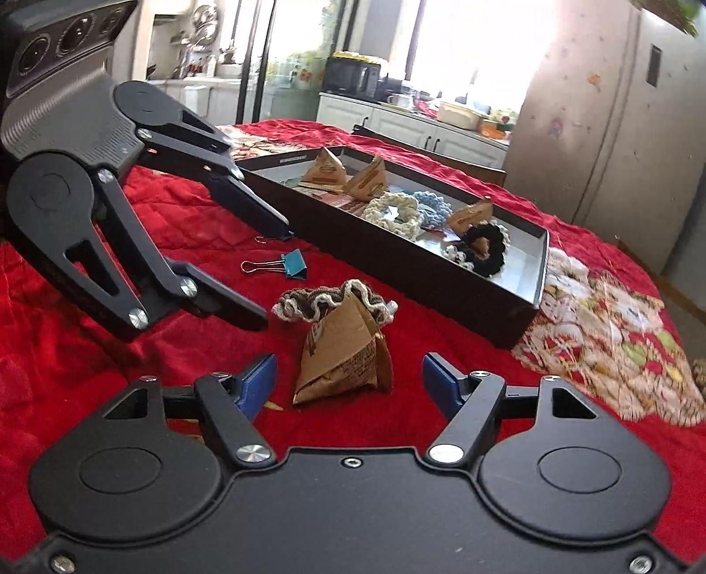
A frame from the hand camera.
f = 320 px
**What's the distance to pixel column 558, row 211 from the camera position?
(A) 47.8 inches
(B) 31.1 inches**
A

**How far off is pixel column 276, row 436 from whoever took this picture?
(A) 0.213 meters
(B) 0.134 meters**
B

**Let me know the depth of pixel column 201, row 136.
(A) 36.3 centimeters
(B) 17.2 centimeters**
B

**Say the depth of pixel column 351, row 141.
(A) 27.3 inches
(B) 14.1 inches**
A

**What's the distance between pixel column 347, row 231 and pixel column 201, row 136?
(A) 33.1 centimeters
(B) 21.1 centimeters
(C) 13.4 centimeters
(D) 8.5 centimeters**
C

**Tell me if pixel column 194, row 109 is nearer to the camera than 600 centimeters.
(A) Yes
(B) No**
A

